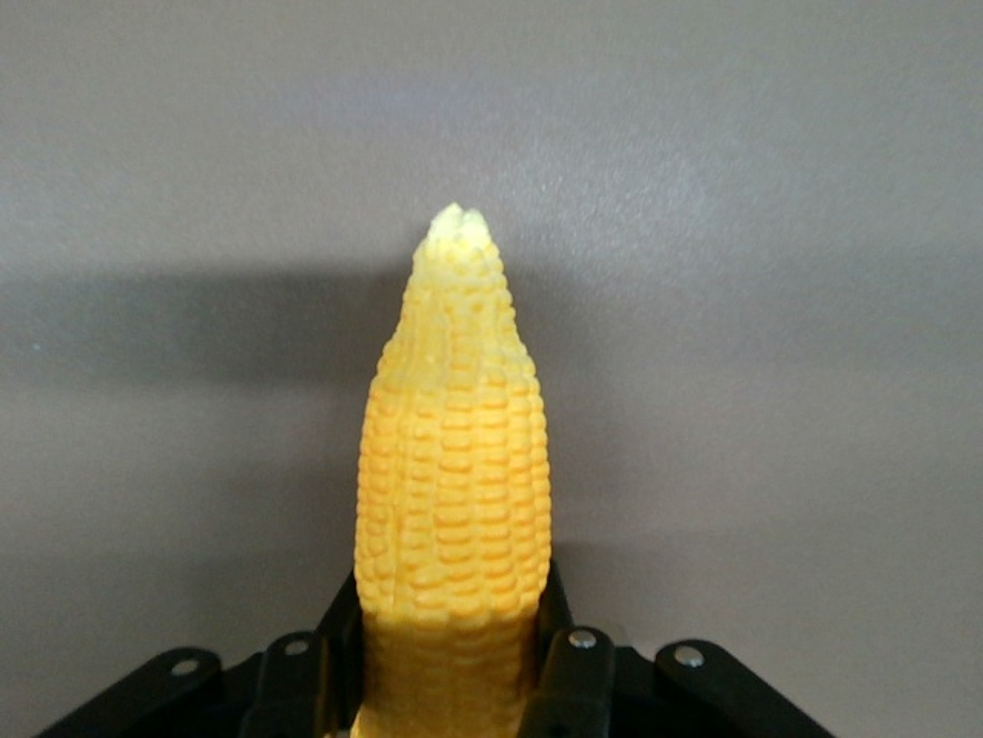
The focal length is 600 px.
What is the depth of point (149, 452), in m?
0.152
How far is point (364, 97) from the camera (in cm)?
13.8
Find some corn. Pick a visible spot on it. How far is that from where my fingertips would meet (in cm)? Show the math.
Where the fingertips would meet: pixel (456, 588), depth ≈ 16.4 cm
Corn: pixel (452, 529), depth ≈ 12.2 cm
Ahead = object depth − fingertip depth = 12.2 − 16.4 = -4.2 cm
Right of the fingertips ≈ 0.2 cm
Down from the fingertips ≈ -2.7 cm
Straight-line distance = √(ahead² + right² + down²) = √((-4.2)² + 0.2² + (-2.7)²) = 5.0 cm
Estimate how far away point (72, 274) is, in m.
0.143
